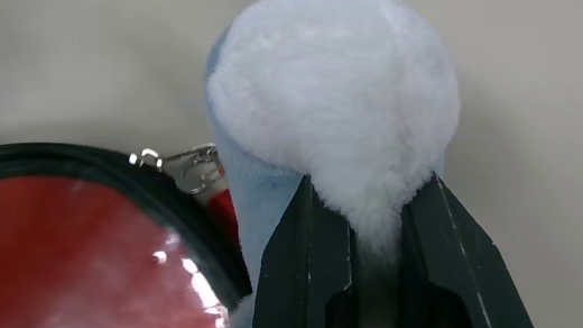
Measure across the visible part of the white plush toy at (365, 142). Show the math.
True size ≈ 4.8 cm
Edges: (227, 176), (456, 121)
Size in pixels = sqrt((456 - 227)^2 + (176 - 121)^2) = 236 px
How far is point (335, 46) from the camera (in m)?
0.076
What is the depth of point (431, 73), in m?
0.077
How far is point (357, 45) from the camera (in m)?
0.076
